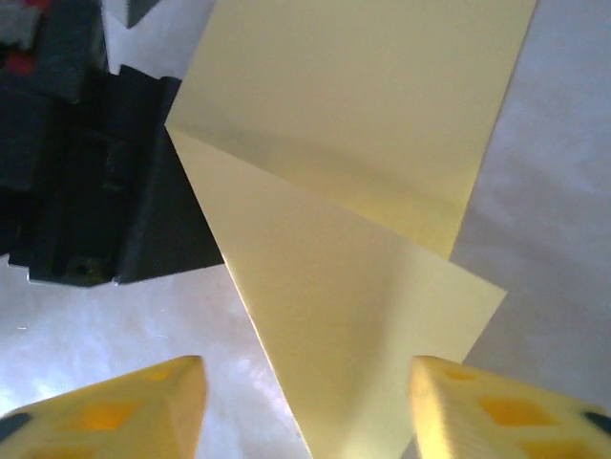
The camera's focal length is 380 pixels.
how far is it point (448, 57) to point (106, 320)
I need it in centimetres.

20.0

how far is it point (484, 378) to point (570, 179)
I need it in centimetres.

7.5

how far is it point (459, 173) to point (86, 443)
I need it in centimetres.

12.4

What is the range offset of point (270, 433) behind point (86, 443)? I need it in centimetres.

8.7

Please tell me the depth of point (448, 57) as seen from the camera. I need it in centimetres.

13.3

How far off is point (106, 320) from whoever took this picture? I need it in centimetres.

19.7

